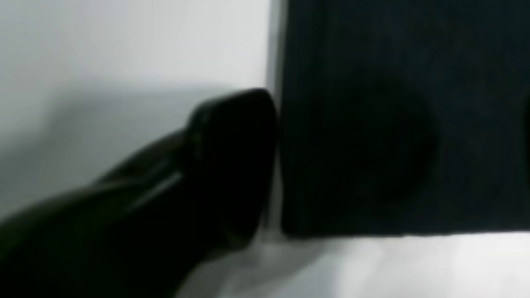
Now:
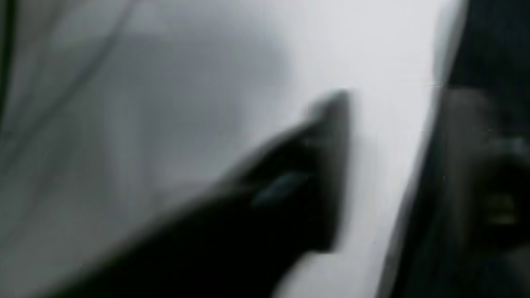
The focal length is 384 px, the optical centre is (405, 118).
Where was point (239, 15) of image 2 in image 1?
out of view
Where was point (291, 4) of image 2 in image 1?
out of view
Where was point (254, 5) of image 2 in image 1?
out of view
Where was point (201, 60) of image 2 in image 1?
out of view
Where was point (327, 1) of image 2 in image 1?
out of view
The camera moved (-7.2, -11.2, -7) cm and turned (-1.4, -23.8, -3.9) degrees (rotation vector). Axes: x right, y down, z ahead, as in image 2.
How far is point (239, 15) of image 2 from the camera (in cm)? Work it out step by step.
Match in image 1: out of view, so can't triangulate
Estimated depth ~ 20.6 cm
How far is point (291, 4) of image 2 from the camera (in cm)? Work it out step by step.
Match in image 1: out of view, so can't triangulate
Estimated depth ~ 20.6 cm
